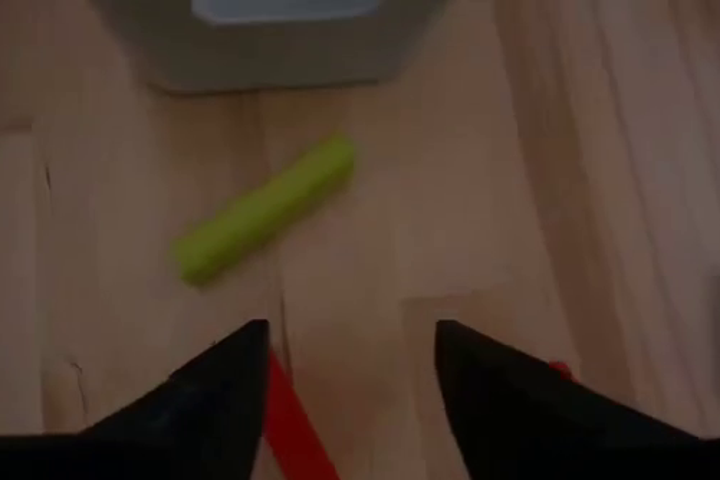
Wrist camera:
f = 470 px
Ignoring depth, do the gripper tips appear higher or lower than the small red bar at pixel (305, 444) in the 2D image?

Higher

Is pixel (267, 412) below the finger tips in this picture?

Yes

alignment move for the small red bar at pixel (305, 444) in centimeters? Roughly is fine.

left: 1, down: 6

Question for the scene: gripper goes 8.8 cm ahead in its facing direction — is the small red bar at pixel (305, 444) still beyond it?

No

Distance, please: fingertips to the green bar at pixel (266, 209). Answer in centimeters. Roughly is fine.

7

